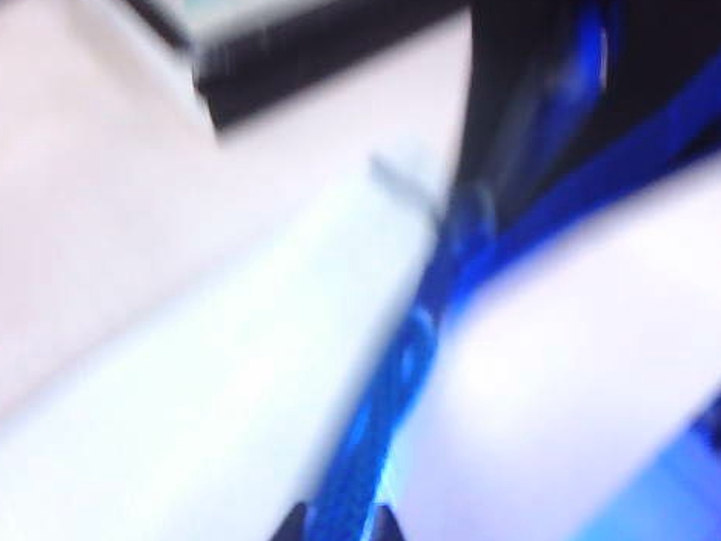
Operator: Depth estimate for the surface at 112,441, please. In metres, please.
Robot: approximately 0.349 meters
Operator: Given 0.6 meters, is the surface at 79,389 nearer the camera than that?
Robot: yes
Operator: What's the depth to the surface at 132,406 (metres)?
Robot: approximately 0.359 meters
Operator: Depth check: which is nearer the camera, the surface at 465,285 or the surface at 254,109?
Robot: the surface at 465,285
Operator: From this vantage point, how far off is the surface at 342,395 (metres)?
Robot: approximately 0.361 meters
Operator: Looking at this photo, what's the depth of the surface at 635,37 (metres)?
Robot: approximately 0.122 meters
